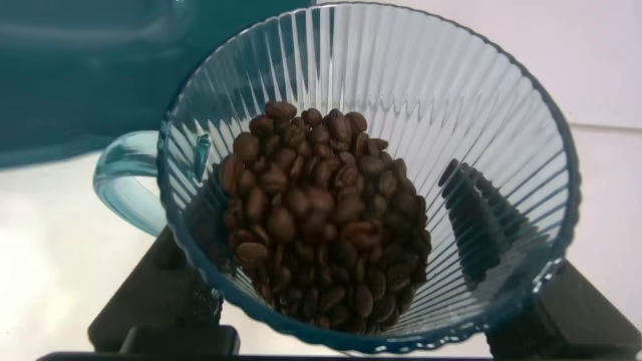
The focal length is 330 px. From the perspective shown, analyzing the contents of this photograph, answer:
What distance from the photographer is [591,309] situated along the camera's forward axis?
7.0cm

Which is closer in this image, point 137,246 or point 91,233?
point 91,233

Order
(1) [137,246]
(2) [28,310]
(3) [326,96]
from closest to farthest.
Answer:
1. (3) [326,96]
2. (2) [28,310]
3. (1) [137,246]

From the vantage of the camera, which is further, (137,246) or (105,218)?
(137,246)

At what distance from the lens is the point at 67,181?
166 mm

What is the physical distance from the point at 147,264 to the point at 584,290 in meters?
0.102

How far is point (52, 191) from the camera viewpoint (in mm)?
162

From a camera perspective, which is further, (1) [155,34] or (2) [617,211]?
(2) [617,211]

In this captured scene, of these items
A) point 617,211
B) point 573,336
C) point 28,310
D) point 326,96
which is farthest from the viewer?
point 617,211

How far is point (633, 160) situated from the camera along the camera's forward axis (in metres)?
0.253

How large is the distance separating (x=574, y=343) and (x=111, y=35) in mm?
210

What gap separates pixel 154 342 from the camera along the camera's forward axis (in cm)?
6.2

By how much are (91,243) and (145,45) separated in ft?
0.374

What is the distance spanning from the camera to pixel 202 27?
19.1cm

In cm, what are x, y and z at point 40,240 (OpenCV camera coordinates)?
(-13.9, 2.8, 16.2)

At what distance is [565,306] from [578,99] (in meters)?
0.267

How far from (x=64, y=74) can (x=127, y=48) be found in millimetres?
33

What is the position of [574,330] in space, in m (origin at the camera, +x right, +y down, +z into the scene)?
(0.053, 0.030, 0.067)

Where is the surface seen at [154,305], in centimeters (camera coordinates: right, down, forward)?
(-3.5, 2.6, 7.0)

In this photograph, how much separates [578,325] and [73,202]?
21.2 cm

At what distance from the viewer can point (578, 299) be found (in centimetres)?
7.2

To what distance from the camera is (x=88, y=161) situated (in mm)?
173

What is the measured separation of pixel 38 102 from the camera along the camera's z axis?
0.144m
